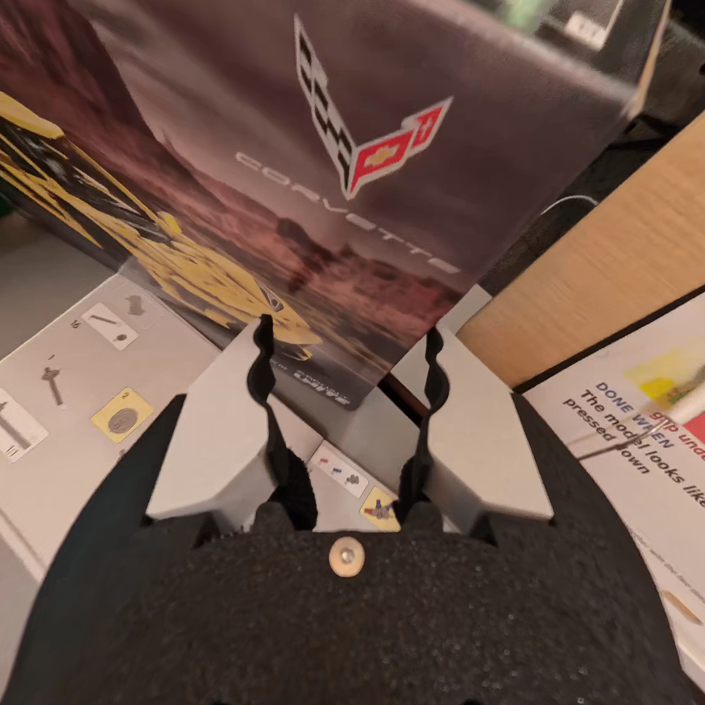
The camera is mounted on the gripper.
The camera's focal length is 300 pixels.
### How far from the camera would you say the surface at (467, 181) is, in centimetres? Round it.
Along the camera's viewing axis, the surface at (467, 181) is 6cm out.

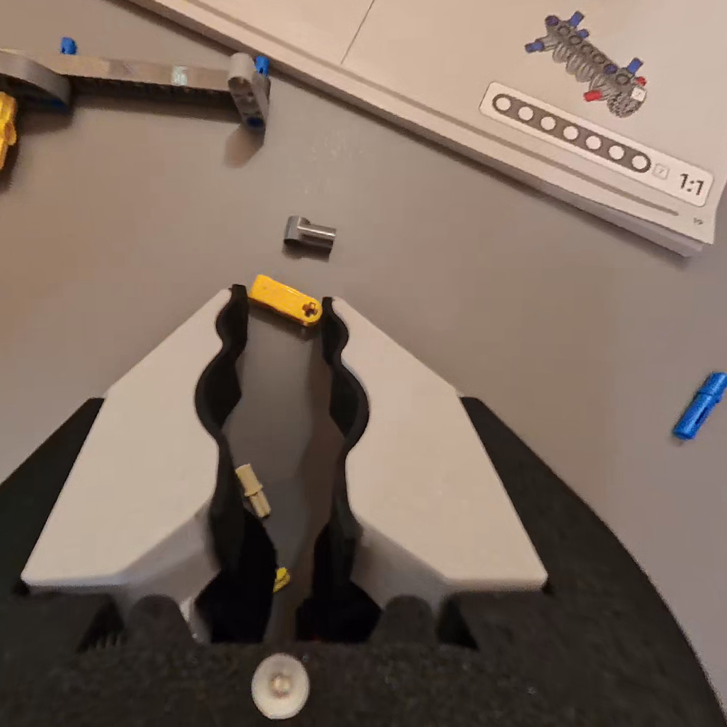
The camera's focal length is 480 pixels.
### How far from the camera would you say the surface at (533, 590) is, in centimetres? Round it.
Along the camera's viewing axis, the surface at (533, 590) is 7cm out.

